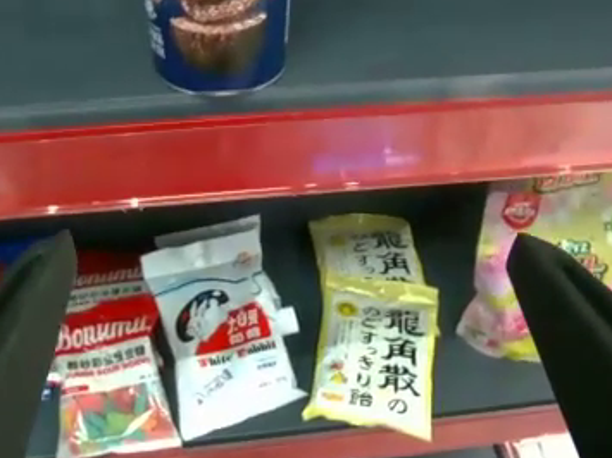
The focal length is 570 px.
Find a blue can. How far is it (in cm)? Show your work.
Location: (214, 23)
Opposite edges: (150, 27), (288, 27)
Size in the image = 288 - 150 = 138 px
Real size ≈ 6.1 cm
Depth = focal length * real size / size in the image = 570 * 6.1 / 138 = 25.2 cm
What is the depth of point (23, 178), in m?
0.258
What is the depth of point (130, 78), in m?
0.274
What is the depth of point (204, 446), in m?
0.592
